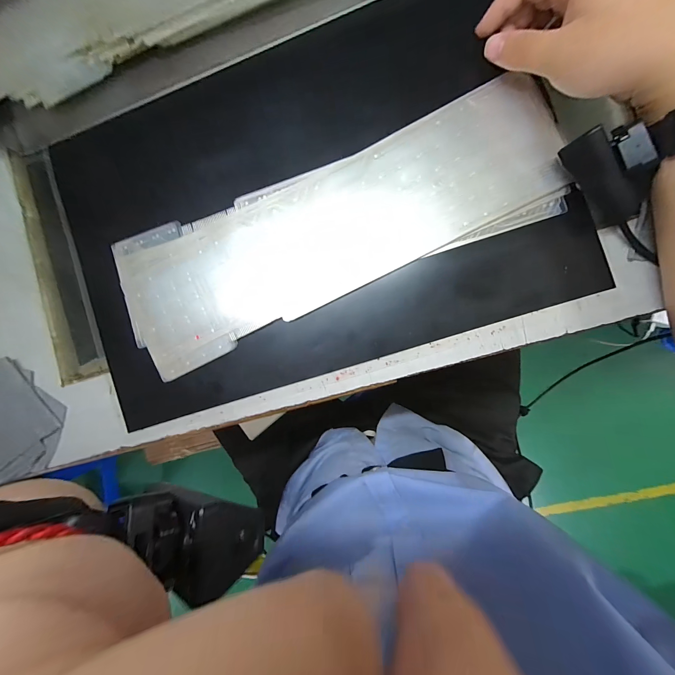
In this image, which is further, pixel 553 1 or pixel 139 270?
pixel 139 270

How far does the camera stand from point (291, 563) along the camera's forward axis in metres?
0.30

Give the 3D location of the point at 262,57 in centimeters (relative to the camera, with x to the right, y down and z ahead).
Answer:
(-9.0, -33.7, 34.7)

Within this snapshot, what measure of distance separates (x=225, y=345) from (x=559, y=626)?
0.31 meters

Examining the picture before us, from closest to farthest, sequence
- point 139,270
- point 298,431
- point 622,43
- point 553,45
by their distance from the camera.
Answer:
point 622,43 → point 553,45 → point 139,270 → point 298,431

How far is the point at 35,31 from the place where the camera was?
28.7cm

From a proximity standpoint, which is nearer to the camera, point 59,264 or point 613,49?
point 613,49

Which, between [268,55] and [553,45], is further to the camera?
[268,55]

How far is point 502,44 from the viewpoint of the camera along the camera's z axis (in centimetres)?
22.5

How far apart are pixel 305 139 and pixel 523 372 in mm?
780

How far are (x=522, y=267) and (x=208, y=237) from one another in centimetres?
29.6

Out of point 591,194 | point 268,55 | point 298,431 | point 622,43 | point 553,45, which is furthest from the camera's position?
point 298,431

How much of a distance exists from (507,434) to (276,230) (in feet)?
1.57

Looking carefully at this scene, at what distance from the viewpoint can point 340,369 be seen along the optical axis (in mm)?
271

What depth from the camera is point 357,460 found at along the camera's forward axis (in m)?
0.39

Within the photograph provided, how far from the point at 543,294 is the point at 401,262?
0.410ft

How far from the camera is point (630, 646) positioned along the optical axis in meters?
0.14

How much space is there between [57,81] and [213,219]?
8.35 inches

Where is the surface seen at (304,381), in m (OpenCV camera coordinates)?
(-0.032, 0.042, 0.275)

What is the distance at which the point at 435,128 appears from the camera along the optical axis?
0.26 meters

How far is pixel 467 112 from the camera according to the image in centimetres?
25.6

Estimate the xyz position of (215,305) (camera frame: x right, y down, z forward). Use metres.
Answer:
(-0.119, -0.031, 0.281)

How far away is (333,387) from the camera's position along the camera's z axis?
0.27m
